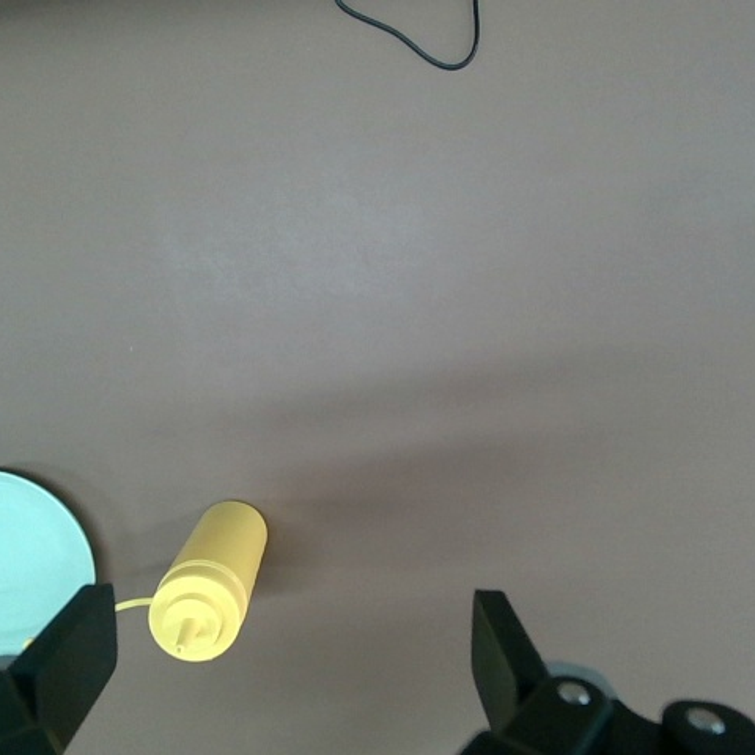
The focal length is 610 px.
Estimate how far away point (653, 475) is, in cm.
55.3
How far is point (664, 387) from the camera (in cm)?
54.3
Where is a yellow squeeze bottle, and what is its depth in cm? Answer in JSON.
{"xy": [198, 609], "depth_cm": 40.4}
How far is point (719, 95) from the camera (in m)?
0.512
